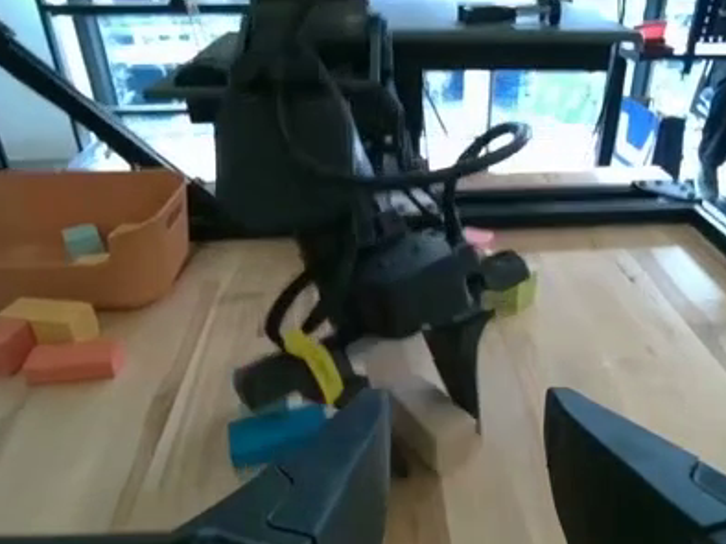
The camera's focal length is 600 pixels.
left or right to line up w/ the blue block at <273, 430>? Left!
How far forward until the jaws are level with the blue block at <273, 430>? Around 22.4 cm to go.
